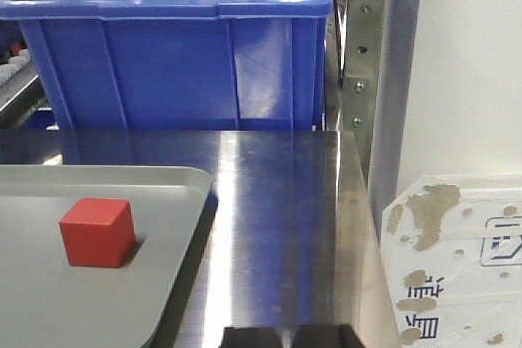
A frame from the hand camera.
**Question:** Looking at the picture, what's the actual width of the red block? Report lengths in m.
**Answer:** About 0.046 meters, judging by the image.

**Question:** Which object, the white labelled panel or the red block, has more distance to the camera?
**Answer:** The white labelled panel is deeper.

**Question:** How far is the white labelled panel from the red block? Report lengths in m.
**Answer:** ~0.774 meters

